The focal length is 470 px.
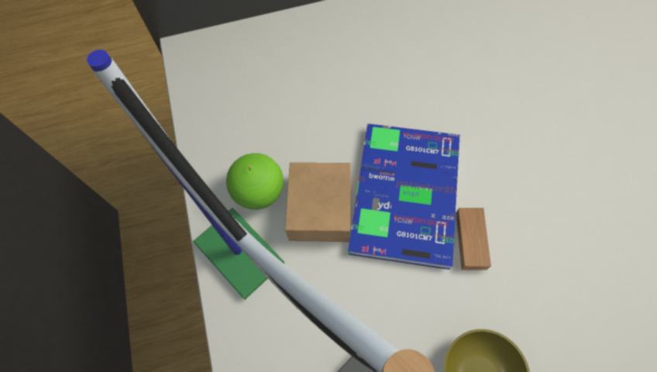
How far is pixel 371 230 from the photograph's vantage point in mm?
644

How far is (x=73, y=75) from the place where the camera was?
1.579m

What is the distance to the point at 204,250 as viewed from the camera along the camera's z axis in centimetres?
64.2

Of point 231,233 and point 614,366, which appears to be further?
point 614,366

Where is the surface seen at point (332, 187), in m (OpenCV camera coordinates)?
(0.006, 0.003, 0.638)

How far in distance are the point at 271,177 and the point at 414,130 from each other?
0.759 ft

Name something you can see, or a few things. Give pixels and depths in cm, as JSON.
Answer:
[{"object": "book", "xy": [407, 197], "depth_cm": 66.2}, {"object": "box", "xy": [318, 202], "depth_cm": 63.0}, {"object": "block", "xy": [472, 239], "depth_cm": 63.0}]

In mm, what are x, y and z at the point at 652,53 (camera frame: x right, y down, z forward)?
(533, -218, 772)

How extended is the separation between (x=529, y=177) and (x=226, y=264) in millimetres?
450

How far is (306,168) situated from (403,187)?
141mm

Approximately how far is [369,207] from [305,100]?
0.708ft

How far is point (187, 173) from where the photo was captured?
0.348 metres

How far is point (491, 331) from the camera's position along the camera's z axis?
572 mm

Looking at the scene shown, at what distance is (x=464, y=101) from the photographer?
74.5 centimetres

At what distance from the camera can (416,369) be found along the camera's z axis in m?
0.197

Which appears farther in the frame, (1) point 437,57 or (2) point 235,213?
(1) point 437,57

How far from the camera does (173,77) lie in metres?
0.784

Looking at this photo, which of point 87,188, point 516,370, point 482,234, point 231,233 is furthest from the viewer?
point 87,188
